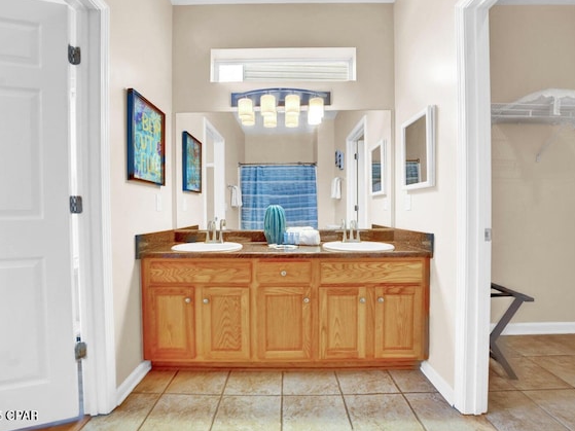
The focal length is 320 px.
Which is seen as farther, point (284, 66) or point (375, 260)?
point (284, 66)

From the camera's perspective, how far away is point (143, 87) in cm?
210

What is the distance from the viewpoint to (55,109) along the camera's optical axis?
1.57m

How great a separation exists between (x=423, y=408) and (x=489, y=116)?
5.09 feet

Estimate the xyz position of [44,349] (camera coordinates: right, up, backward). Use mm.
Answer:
(-1175, -648, -1578)

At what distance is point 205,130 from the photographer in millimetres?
2634

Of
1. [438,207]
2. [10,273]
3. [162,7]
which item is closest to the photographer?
[10,273]

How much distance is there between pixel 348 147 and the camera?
2620 millimetres

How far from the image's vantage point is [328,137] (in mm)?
2602

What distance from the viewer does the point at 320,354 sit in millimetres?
2033

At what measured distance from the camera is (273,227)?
243 cm

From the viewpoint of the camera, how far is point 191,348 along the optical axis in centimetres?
206

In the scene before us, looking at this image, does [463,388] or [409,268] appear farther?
[409,268]

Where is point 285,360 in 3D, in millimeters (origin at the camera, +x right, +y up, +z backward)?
(-11, -926, -2044)

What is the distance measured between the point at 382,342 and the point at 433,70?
67.0 inches

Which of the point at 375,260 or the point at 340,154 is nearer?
the point at 375,260

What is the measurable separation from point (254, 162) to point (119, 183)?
3.48ft

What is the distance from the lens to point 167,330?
206 cm

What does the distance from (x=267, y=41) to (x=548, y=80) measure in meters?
2.33

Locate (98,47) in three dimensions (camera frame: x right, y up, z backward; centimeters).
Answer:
(-96, 85, -165)

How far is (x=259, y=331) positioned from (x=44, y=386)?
3.63ft

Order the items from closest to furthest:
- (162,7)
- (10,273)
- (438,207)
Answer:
(10,273) < (438,207) < (162,7)

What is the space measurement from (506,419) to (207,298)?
1746 millimetres
